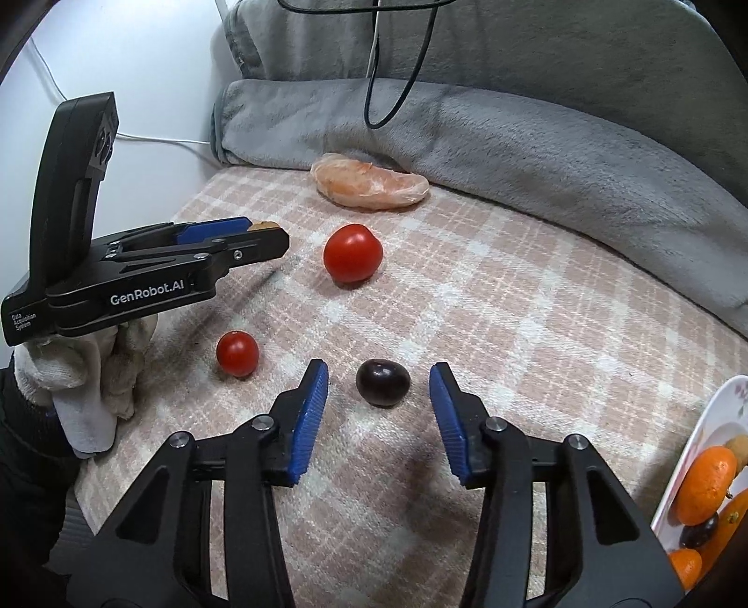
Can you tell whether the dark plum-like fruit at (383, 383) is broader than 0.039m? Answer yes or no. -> No.
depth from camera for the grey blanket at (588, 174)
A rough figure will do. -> Depth: 0.13m.
